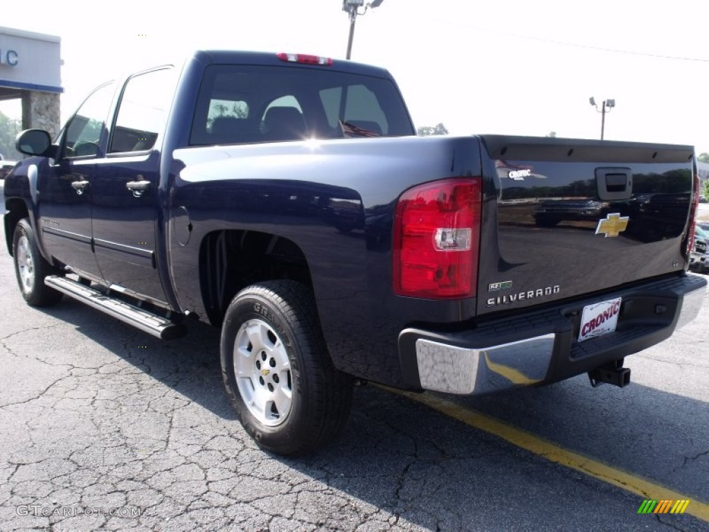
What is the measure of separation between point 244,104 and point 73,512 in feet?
7.85

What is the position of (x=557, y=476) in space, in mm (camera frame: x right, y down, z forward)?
(923, 961, 2873)

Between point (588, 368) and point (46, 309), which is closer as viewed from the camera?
point (588, 368)

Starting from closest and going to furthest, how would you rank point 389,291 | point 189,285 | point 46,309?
1. point 389,291
2. point 189,285
3. point 46,309

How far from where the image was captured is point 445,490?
108 inches

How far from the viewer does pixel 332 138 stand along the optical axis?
4215 mm

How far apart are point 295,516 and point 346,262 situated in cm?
103

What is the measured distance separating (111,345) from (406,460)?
2.67m

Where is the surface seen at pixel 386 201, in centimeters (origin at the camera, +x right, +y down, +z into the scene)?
(12, -24, 238)

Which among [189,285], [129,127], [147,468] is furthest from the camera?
[129,127]

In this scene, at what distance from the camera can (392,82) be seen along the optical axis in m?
4.72

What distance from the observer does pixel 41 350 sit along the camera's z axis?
14.8 feet

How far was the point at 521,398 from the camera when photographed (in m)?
3.79

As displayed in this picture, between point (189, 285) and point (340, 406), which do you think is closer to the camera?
point (340, 406)

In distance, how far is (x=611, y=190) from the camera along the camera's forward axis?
2752 mm

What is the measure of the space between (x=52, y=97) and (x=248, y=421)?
88.5ft

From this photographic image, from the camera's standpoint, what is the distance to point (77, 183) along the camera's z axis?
170 inches

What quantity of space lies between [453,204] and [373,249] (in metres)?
0.36

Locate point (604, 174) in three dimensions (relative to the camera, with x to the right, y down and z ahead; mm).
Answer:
(1077, -395, 2713)

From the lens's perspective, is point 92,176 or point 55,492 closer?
point 55,492

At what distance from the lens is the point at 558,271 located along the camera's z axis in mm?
2641

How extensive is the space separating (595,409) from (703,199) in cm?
7156

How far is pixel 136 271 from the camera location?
3.84 m
